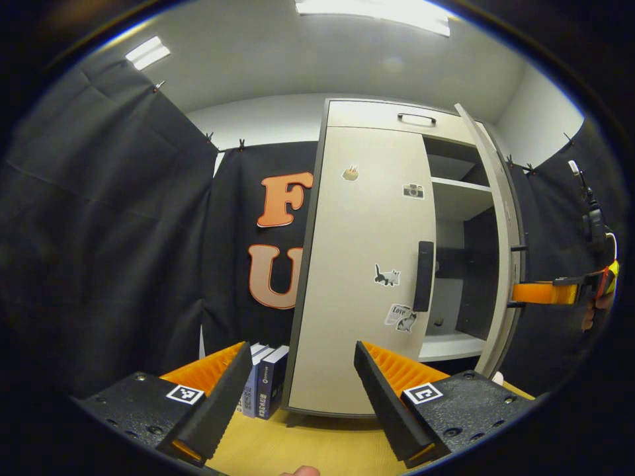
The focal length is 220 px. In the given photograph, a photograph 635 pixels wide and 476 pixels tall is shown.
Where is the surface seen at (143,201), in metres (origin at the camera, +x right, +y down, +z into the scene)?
(-0.678, -0.169, 0.615)

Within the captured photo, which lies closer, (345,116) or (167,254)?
(345,116)

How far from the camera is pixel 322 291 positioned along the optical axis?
0.412 meters

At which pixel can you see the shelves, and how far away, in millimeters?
[457,188], 426 millimeters

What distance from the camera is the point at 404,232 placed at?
1.337ft

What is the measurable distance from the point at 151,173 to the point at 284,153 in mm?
697

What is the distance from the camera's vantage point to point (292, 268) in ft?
3.090

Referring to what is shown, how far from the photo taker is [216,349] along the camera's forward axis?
0.903m

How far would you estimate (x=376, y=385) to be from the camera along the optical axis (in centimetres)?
8.8

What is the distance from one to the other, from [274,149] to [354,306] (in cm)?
105.5

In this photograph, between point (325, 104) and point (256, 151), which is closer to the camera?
point (325, 104)

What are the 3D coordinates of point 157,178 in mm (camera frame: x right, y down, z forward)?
(-662, -290, 667)

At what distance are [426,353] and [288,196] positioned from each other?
913 millimetres

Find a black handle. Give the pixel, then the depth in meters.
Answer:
[423, 276], 0.355 meters

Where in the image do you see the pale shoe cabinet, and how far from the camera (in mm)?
[372, 113], 499 mm

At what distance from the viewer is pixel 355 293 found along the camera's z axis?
400 mm

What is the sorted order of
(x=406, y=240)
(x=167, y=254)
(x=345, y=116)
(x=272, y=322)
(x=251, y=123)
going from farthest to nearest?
(x=251, y=123)
(x=272, y=322)
(x=167, y=254)
(x=345, y=116)
(x=406, y=240)

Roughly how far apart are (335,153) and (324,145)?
1.67 inches

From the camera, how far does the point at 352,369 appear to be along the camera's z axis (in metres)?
0.363

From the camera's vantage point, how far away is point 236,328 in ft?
3.188
